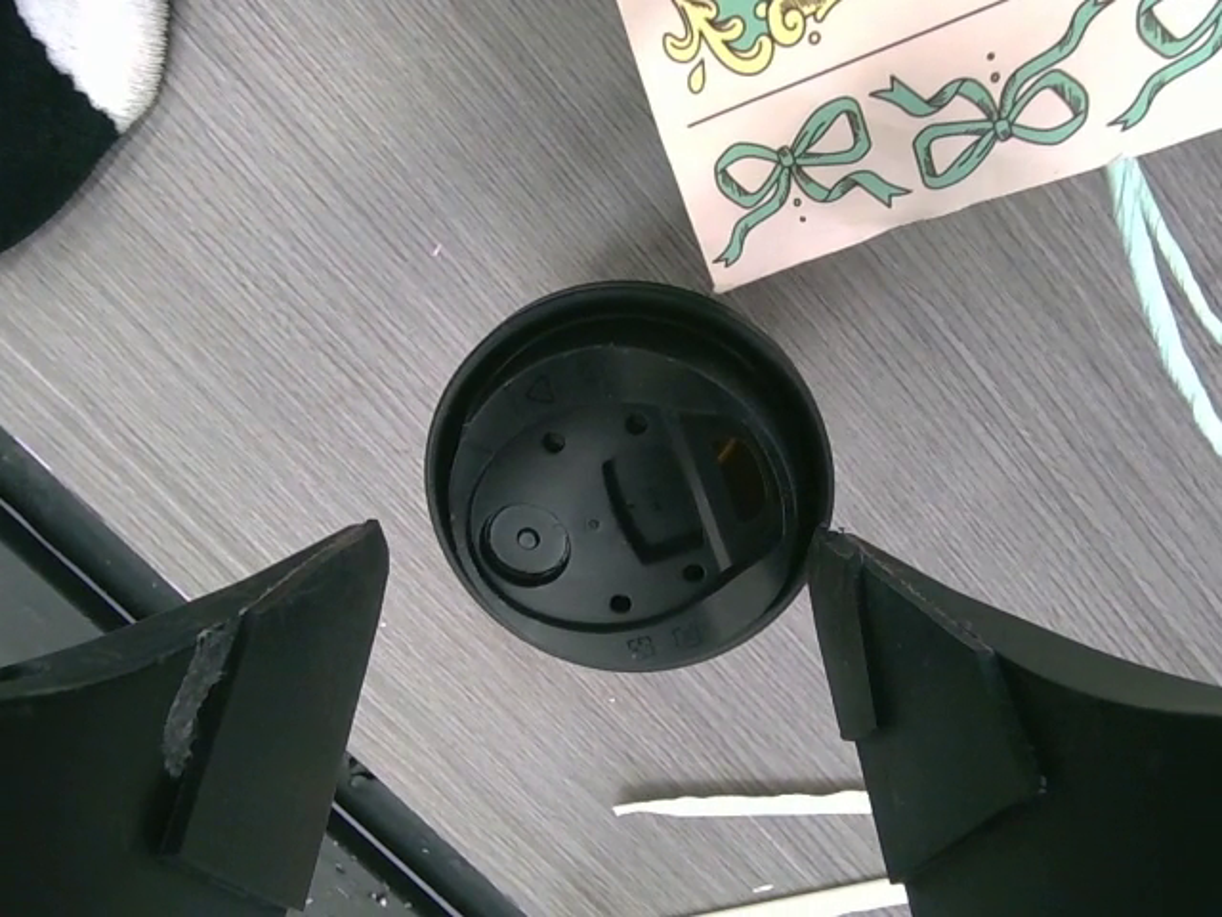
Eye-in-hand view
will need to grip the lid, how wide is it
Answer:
I'd say 8.9 cm.
